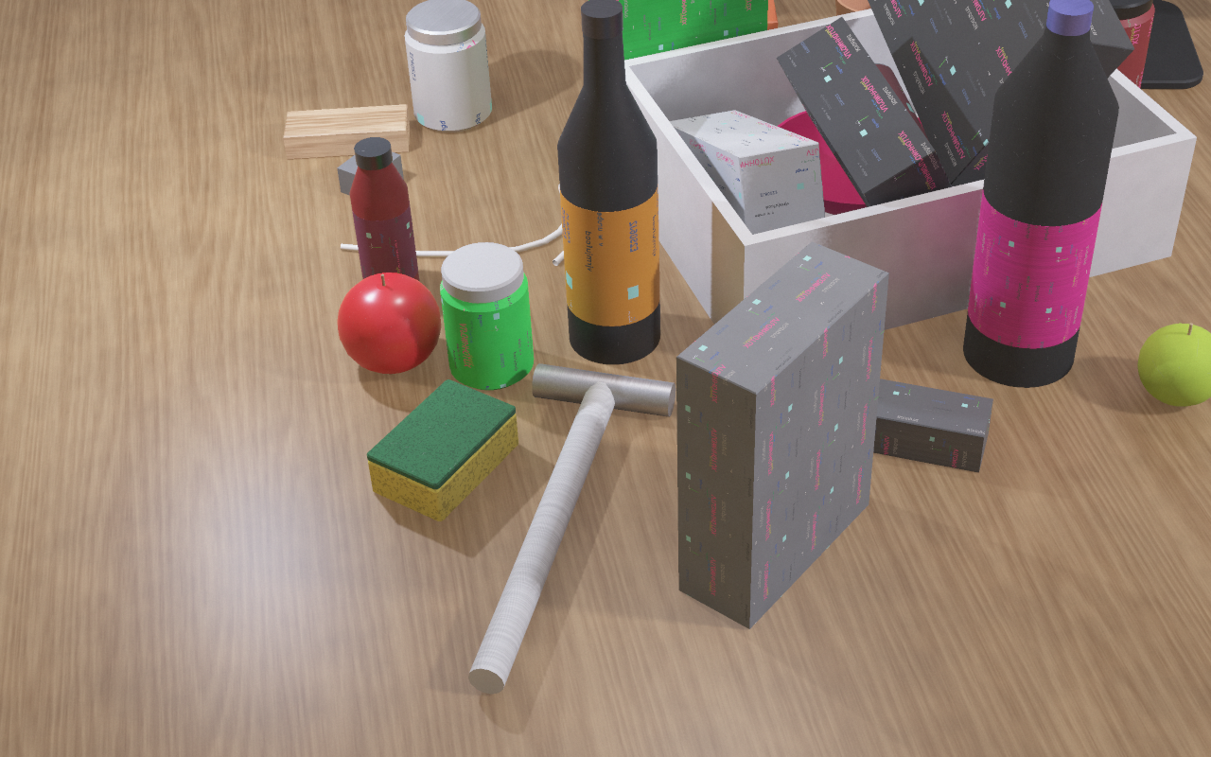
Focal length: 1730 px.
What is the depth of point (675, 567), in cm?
123.3
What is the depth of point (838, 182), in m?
1.586
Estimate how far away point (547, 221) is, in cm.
156.6
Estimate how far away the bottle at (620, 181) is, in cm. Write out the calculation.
Real size: about 7.4 cm
Opposite edges: (559, 183), (656, 181)
Apparent size = sqrt((656 - 559)^2 + (183 - 181)^2) = 97 px
Depth = focal length * real size / apparent size = 1730 * 7.4 / 97 = 132.0 cm
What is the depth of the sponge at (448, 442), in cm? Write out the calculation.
Real size: about 11.0 cm
Opposite edges: (392, 499), (493, 398)
Apparent size = sqrt((493 - 392)^2 + (499 - 398)^2) = 143 px
Depth = focal length * real size / apparent size = 1730 * 11.0 / 143 = 133.1 cm
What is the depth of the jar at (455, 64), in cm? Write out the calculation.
Real size: about 7.5 cm
Opposite edges: (408, 69), (487, 62)
Apparent size = sqrt((487 - 408)^2 + (69 - 62)^2) = 79 px
Depth = focal length * real size / apparent size = 1730 * 7.5 / 79 = 164.2 cm
